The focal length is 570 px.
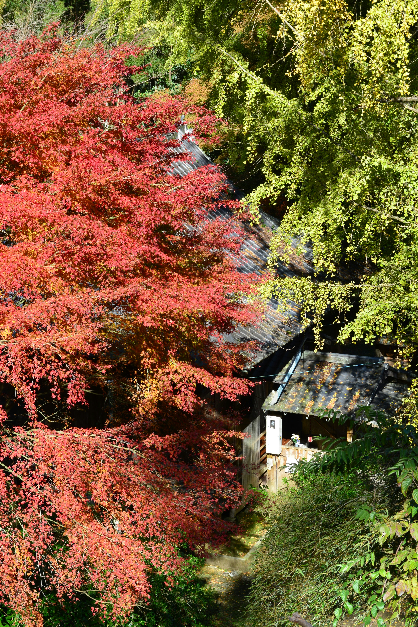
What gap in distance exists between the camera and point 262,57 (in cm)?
1433

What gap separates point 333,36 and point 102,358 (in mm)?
5918

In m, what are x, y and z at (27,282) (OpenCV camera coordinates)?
(-1.57, -0.27, 4.99)

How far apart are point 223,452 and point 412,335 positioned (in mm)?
3358

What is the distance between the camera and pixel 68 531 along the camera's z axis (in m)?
5.35

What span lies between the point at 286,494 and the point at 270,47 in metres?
13.0

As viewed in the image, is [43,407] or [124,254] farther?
[43,407]

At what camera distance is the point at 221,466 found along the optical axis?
289 inches

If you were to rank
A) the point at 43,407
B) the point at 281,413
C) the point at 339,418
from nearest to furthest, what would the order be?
the point at 339,418, the point at 43,407, the point at 281,413

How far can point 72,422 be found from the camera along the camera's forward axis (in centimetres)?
745

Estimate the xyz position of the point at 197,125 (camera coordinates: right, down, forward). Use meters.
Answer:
(-0.15, -2.44, 7.39)

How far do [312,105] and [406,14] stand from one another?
7.18 m

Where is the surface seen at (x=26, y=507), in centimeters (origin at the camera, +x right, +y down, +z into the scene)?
(-203, 216, 644)

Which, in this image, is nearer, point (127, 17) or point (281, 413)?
point (281, 413)

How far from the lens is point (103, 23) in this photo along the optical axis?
14258mm

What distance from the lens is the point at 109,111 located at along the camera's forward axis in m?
5.96

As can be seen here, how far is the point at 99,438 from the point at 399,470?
2992 mm

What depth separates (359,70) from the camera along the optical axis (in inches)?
312

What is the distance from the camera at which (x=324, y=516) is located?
436 cm

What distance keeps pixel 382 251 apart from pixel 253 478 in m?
5.17

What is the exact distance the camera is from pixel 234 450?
10331mm

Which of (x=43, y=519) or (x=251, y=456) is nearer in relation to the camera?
(x=43, y=519)

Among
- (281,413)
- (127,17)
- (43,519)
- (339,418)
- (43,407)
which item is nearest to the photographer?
(339,418)
